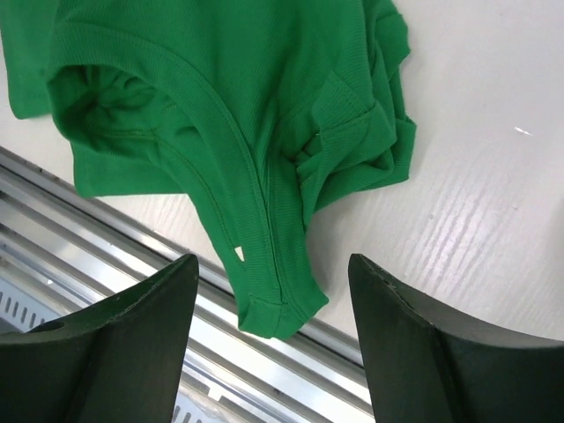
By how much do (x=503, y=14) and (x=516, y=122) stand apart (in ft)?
0.214

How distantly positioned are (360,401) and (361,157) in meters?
0.183

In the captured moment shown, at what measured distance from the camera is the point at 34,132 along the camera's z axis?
304mm

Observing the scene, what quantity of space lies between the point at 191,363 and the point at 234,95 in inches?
8.58

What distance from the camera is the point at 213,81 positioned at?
0.687 ft

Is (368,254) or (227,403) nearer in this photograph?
(368,254)

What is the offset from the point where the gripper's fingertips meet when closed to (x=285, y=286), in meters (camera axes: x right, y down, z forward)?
(0.006, 0.028, 0.081)

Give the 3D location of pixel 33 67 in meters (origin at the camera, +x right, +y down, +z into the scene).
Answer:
(-0.197, -0.117, 0.272)

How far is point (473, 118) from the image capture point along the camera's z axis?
0.216 m

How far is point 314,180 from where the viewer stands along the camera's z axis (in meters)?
0.212

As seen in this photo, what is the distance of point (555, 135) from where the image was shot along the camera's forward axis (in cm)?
20.6

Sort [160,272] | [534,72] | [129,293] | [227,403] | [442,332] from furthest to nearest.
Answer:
[227,403] > [534,72] > [160,272] > [129,293] > [442,332]

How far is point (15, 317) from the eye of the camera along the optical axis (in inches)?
13.08

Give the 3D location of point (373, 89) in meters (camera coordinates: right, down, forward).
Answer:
(0.052, -0.072, 0.197)

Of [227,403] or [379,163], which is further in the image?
[227,403]

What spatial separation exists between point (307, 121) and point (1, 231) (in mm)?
312

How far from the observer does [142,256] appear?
292mm

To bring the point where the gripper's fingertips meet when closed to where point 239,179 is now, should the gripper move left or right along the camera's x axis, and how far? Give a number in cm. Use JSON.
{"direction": "left", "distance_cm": 2.3}

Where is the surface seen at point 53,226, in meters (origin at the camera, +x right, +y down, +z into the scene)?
(-0.208, 0.011, 0.312)

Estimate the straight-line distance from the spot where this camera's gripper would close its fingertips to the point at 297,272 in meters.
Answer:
0.082

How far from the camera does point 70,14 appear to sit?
19.1cm

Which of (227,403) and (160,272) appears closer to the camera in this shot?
(160,272)

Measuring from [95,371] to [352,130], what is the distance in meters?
0.159

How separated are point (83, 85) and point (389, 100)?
19.4 centimetres

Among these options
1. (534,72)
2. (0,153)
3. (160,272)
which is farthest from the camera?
(0,153)

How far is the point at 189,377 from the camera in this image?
0.290m

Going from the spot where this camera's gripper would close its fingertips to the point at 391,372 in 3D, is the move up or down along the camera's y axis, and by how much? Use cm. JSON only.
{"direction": "down", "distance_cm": 2.4}
